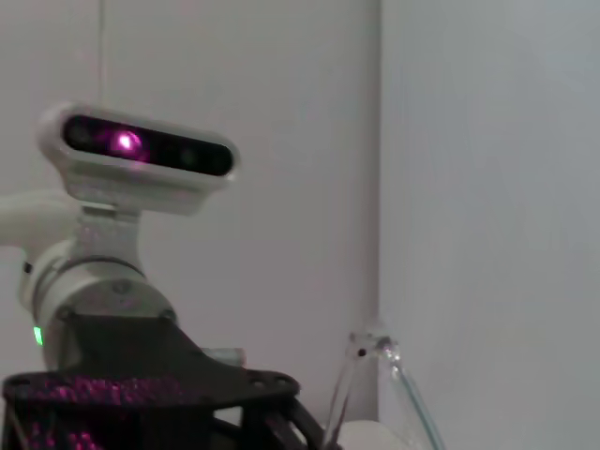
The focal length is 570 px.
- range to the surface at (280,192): 755mm.
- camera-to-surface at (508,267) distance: 557mm.
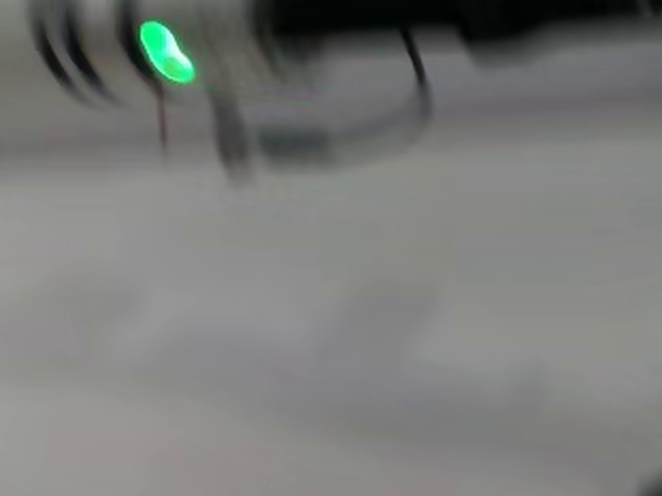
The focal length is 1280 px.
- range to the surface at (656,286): 611mm.
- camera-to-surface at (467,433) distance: 519mm.
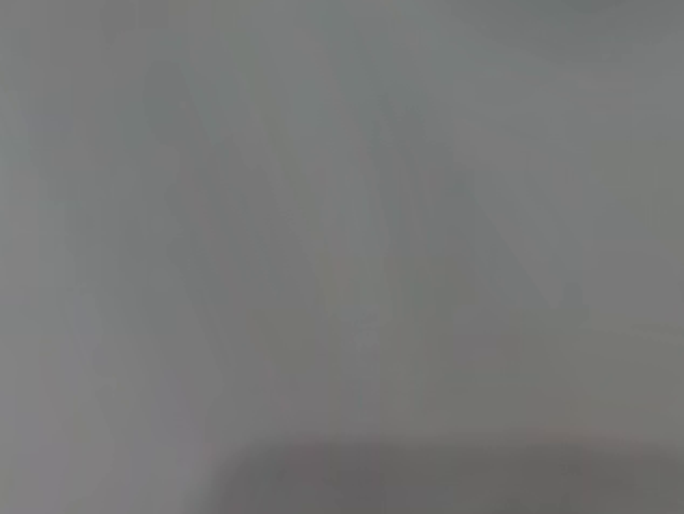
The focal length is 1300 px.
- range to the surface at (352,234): 199mm.
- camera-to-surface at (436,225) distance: 203mm.
